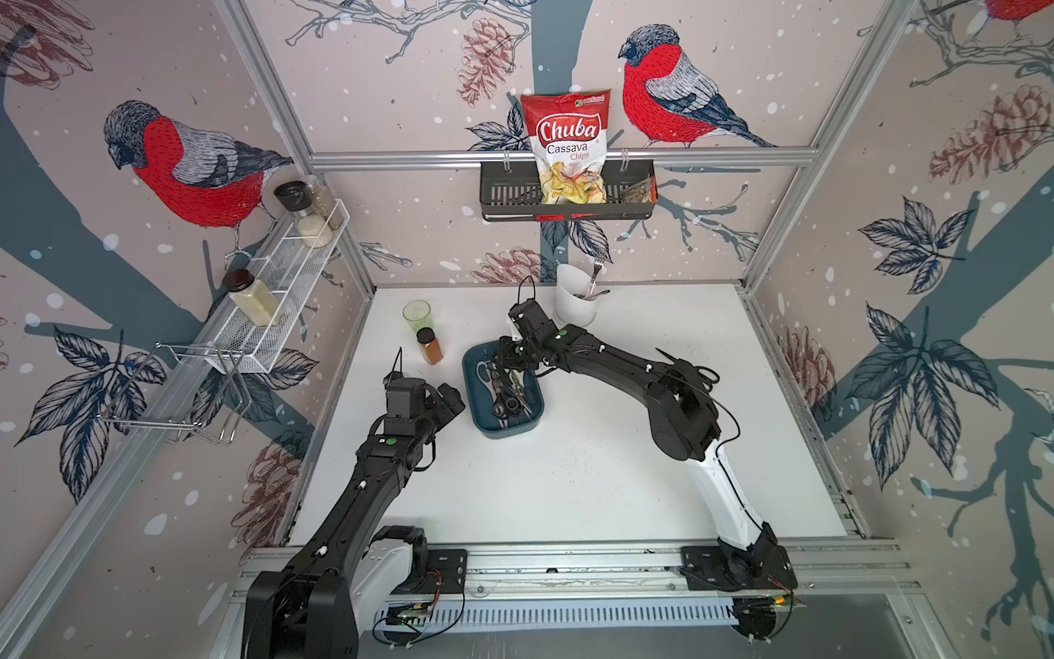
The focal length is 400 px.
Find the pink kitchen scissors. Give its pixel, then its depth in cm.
(486, 370), 101.7 cm
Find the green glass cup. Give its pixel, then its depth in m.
(419, 313), 1.116 m
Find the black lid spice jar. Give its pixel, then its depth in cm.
(296, 195), 78.7 cm
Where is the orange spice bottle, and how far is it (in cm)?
(430, 346), 100.2 cm
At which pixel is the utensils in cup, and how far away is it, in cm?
(590, 294), 108.9 cm
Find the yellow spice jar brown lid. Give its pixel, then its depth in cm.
(254, 299), 67.4 cm
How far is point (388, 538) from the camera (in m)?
0.646
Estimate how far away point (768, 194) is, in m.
1.070
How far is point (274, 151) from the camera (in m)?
0.853
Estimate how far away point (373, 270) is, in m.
1.230
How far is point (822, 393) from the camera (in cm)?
96.6
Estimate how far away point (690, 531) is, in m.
0.798
